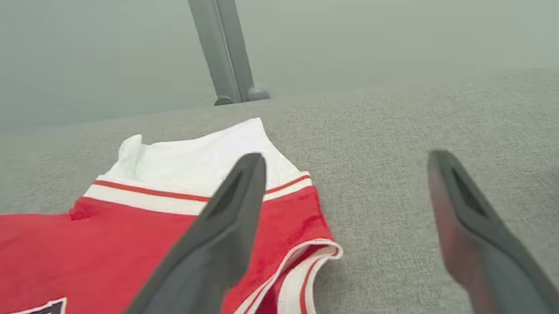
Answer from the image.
Tell me how much more distant the spot at (190, 61) is than the spot at (207, 144). I need it in mm. Just the number. -> 384
Tell me how much more distant the spot at (182, 80) is than the spot at (329, 247). I need it in mm. Just the number. -> 525
Tell me how much more distant the spot at (447, 0) is than the spot at (491, 145). I need it in mm. Just the number. -> 340
How far off is the spot at (304, 25) from whoever took this picture? I need it in mm. Just the number. -> 690
Measure how far the spot at (329, 247) and the spot at (447, 0) are from each other. I need it in mm. Just the number. -> 578
